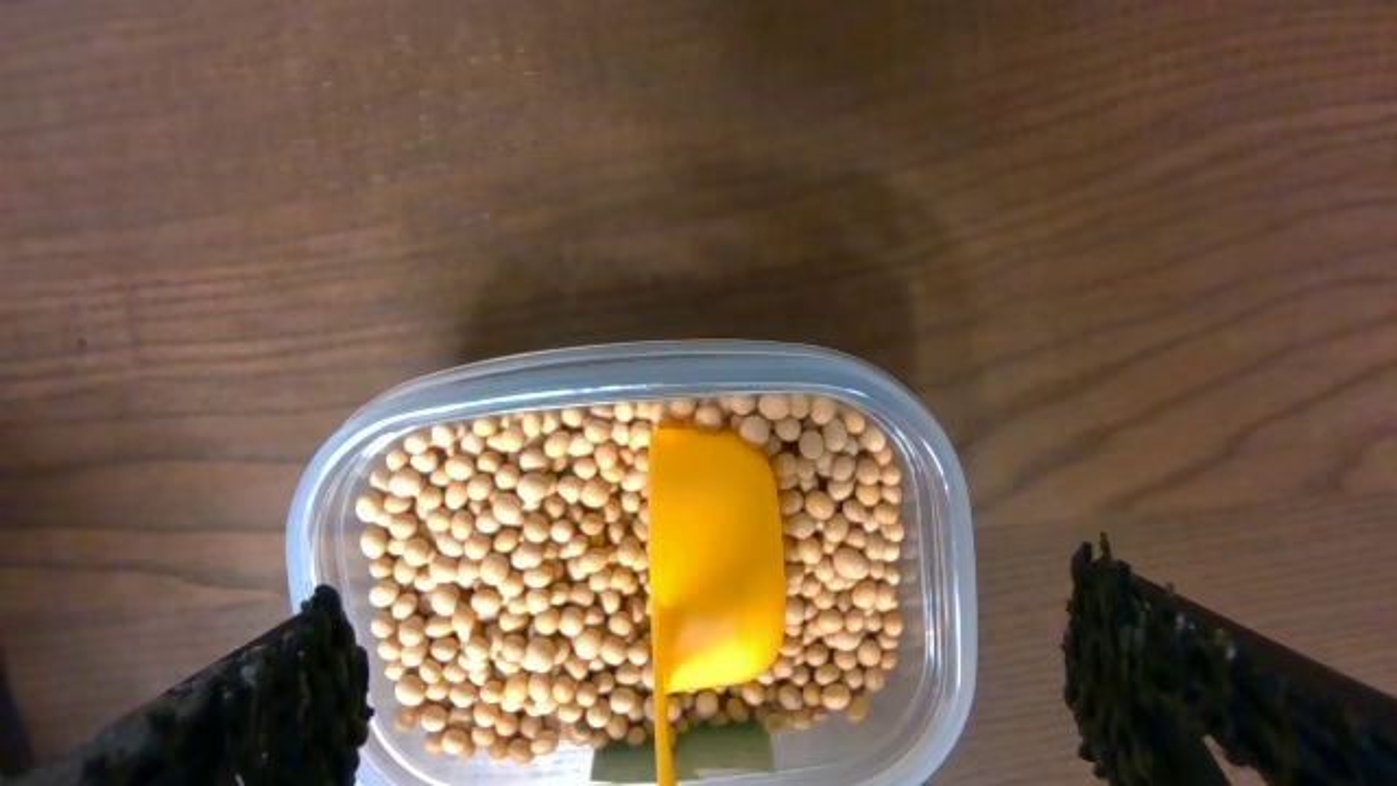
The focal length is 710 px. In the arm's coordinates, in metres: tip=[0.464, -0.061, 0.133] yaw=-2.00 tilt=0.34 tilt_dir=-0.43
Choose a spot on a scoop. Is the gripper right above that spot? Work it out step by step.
Scoop: pixel (714, 511)
Spot straight below the gripper: (692, 514)
Offset right in the picture ≈ 0.005 m
Offset up in the picture ≈ 0.000 m
Picture right, in the arm's axes = (cos(yaw), sin(yaw)) = (cos(-2.00), sin(-2.00)) = (-0.416, -0.909)
Picture up, in the arm's axes = (-sin(yaw), cos(yaw)) = (0.909, -0.416)
Move = offset right × picture right + offset up × picture up = 0.005 × (-0.416, -0.909) + 0.000 × (0.909, -0.416) = (-0.002, -0.005) m
Goal = tip + move = (0.464, -0.061) + (-0.002, -0.005) = (0.462, -0.066) m
Distance to move = √((-0.002)² + (-0.005)²) = 0.005 m
Lined up (within 0.02 m)? 0.005 < 0.02, so yes
